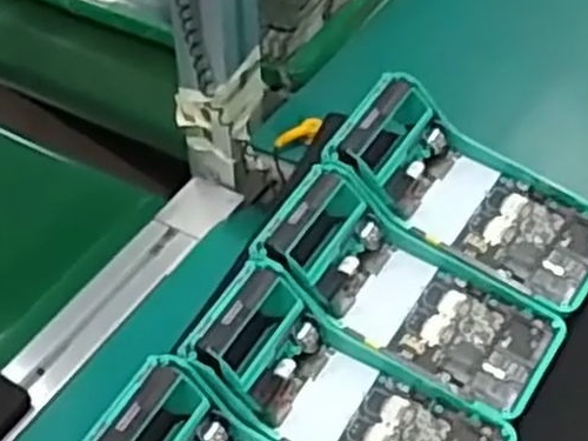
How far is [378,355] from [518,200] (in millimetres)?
138

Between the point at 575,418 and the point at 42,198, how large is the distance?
2.755 ft

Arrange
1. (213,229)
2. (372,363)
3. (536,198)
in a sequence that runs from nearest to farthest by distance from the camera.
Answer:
(372,363), (536,198), (213,229)

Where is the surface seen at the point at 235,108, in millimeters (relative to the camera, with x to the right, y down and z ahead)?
(-39, -75, 579)

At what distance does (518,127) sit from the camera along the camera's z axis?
67.1cm

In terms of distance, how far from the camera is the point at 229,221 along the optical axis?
603 mm

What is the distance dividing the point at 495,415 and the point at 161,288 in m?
0.232

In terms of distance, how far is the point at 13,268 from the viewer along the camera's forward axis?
3.668 feet

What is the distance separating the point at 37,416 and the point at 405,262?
237mm

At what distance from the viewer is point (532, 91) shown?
2.281ft

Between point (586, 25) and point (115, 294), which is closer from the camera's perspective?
point (115, 294)

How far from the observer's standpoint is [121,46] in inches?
29.30

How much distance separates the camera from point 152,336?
0.547 meters

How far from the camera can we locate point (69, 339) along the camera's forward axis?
0.539m

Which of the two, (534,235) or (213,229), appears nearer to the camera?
(534,235)

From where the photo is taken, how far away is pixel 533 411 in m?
0.465

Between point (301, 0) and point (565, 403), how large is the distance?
332 mm

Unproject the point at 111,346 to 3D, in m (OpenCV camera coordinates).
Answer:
(-0.116, 0.080, 0.537)

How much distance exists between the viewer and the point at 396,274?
522 millimetres

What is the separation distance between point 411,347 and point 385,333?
0.017 metres

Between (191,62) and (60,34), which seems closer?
(191,62)

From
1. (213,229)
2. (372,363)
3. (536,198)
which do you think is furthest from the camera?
(213,229)

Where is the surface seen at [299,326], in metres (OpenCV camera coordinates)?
(0.003, 0.059, 0.479)
